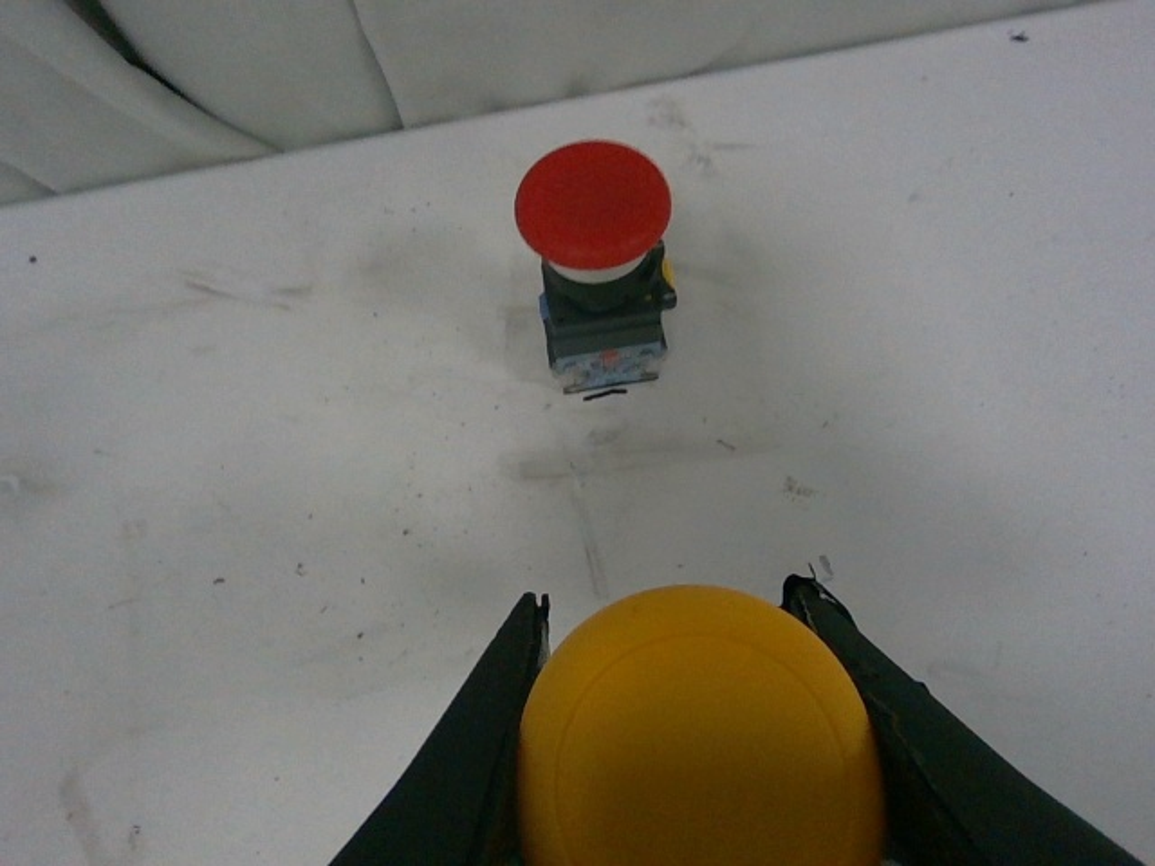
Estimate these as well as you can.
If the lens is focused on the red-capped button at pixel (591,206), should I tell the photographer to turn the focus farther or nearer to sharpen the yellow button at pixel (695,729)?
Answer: nearer
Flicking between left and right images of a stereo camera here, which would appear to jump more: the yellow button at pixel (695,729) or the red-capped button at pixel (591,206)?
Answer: the yellow button
